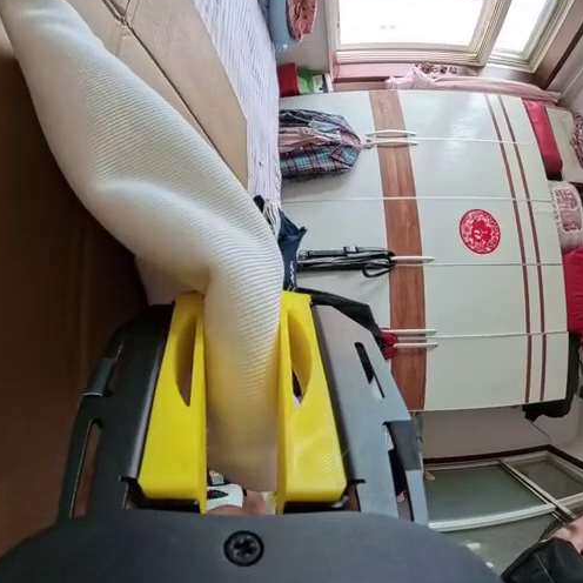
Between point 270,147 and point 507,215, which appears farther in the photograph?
point 507,215

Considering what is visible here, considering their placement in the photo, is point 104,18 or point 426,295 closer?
point 104,18

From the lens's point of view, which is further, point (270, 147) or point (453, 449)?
point (453, 449)

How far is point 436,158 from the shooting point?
2.751m

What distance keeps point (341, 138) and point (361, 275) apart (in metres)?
1.180

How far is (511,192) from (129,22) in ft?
10.412

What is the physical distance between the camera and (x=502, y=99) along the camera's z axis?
2.676 metres

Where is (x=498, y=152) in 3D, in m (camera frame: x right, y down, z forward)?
(1.961, -1.253, 2.635)

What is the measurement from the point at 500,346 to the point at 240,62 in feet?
8.987

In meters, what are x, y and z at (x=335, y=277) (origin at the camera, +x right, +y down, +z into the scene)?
(0.368, -0.113, 2.756)

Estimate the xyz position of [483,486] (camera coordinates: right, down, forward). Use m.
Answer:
(1.908, 1.801, 2.594)

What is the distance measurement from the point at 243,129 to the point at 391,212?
1994mm

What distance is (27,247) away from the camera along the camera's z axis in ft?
0.603

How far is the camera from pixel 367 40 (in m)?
3.006

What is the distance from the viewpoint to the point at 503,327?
2.518 m

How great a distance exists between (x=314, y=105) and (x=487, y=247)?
2003 mm

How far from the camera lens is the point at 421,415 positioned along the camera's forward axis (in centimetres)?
278.1

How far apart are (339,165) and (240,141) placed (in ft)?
6.228

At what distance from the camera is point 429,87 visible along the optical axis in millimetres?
2922

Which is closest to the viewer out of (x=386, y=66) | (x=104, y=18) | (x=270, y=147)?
(x=104, y=18)

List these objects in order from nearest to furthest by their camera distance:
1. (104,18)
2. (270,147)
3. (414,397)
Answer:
(104,18) → (270,147) → (414,397)

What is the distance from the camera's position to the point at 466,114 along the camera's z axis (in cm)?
274.7

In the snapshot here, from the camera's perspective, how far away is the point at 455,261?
8.678ft
